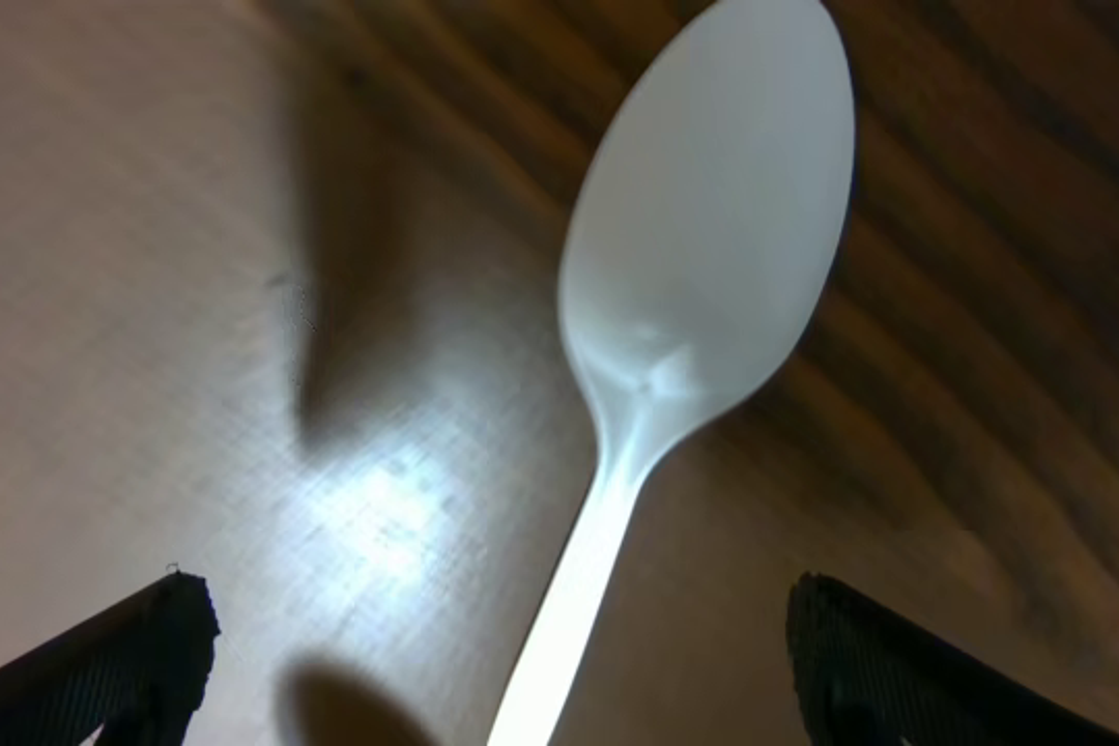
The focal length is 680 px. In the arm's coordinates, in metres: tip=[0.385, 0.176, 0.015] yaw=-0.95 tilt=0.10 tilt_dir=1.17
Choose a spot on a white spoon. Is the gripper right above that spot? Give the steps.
White spoon: pixel (709, 214)
Where the gripper would land: (494, 513)
Error right in the image ~ 0.031 m
Error up in the image ~ 0.053 m
Image right, in the arm's axes = (cos(yaw), sin(yaw)) = (cos(-0.95), sin(-0.95)) = (0.582, -0.813)
Image up, in the arm's axes = (-sin(yaw), cos(yaw)) = (0.813, 0.582)
Move = error right * image right + error up * image up = 0.031 * (0.582, -0.813) + 0.053 * (0.813, 0.582) = (0.061, 0.006) m
Target = tip + move = (0.385, 0.176) + (0.061, 0.006) = (0.446, 0.182) m
Length of the move = sqrt(0.061**2 + 0.006**2) = 0.061 m
Lined up (within 0.02 m)? 0.061 >= 0.02, so no
